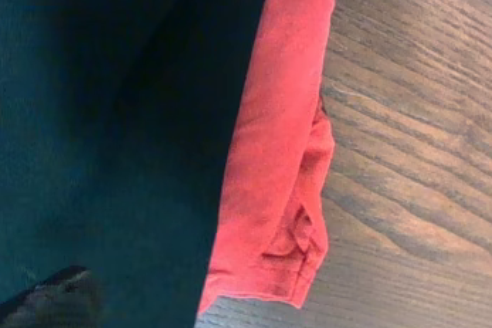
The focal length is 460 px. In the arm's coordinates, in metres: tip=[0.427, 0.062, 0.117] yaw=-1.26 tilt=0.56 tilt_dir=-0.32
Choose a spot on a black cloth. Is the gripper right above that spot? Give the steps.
Black cloth: pixel (44, 134)
Going straight down, the gripper lands at: (220, 202)
Gap right in the image ≈ -0.064 m
Gap up in the image ≈ 0.029 m
Image right, in the arm's axes = (cos(yaw), sin(yaw)) = (cos(-1.26), sin(-1.26)) = (0.306, -0.952)
Image up, in the arm's axes = (-sin(yaw), cos(yaw)) = (0.952, 0.306)
Move = gap right × image right + gap up × image up = -0.064 × (0.306, -0.952) + 0.029 × (0.952, 0.306) = (0.008, 0.070) m
Goal = tip + move = (0.427, 0.062) + (0.008, 0.070) = (0.435, 0.132) m
Length of the move = √(0.008² + 0.070²) = 0.070 m
Lined up (within 0.02 m)? 0.070 ≥ 0.02, so no
